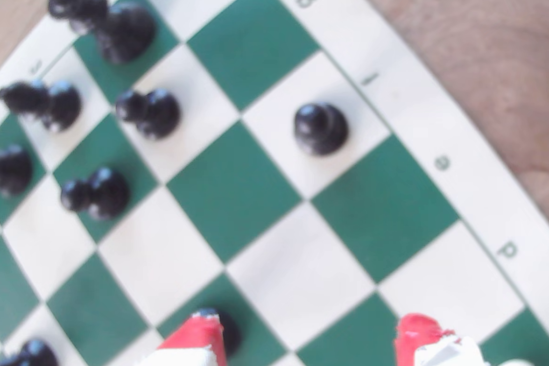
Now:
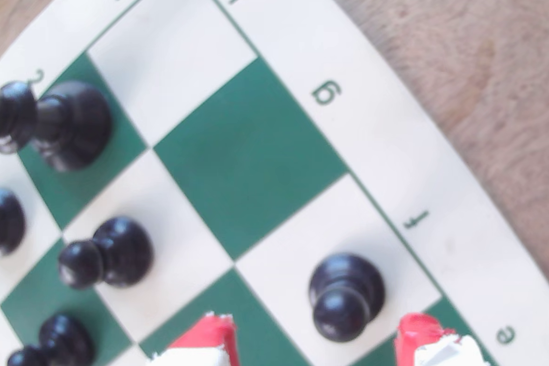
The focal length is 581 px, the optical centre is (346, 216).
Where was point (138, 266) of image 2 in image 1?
[169, 124]
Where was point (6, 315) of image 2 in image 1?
[56, 179]
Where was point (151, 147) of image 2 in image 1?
[184, 42]
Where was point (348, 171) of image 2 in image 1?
[321, 48]
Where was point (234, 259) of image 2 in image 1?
[241, 113]
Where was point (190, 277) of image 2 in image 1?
[208, 128]
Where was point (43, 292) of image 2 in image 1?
[90, 154]
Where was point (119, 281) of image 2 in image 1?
[153, 133]
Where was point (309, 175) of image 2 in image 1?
[295, 52]
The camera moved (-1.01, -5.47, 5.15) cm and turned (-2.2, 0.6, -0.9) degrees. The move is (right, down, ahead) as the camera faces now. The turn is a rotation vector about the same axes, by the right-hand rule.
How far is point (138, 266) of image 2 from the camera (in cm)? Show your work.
Same point in image 1: (169, 124)
Lens distortion: too large to triangulate
Depth: about 13.9 cm
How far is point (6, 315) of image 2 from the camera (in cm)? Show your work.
Same point in image 1: (56, 179)
Lens distortion: too large to triangulate
Depth: about 14.8 cm
